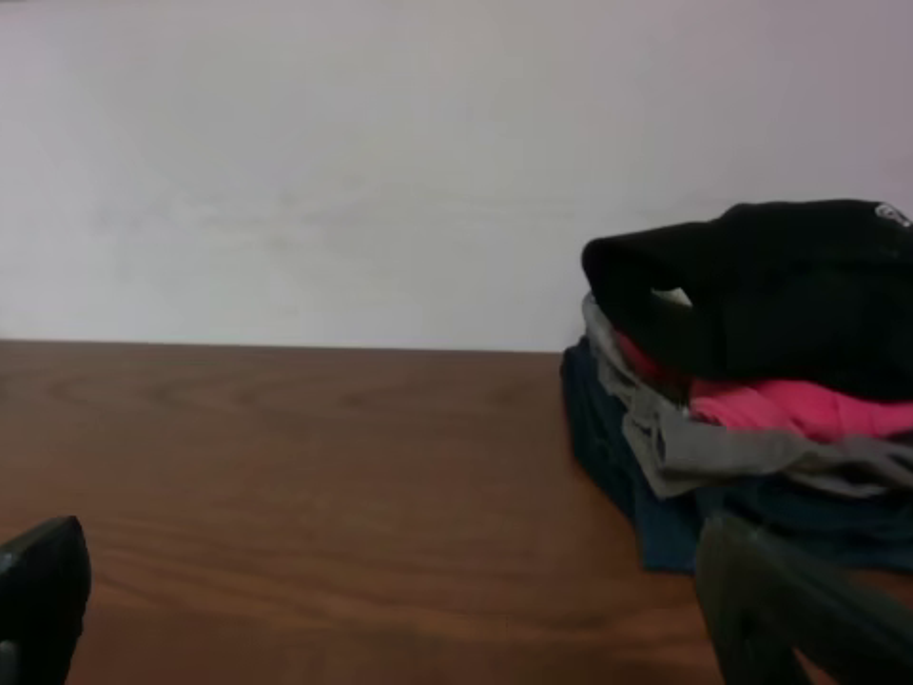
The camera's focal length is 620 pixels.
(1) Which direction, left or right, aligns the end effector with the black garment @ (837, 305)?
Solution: Going by the photo, right.
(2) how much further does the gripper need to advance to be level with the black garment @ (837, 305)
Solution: It's 25.1 centimetres.
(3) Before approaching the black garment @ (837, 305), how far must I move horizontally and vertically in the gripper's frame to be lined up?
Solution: The gripper should go 25.2 centimetres right and 5.4 centimetres down.
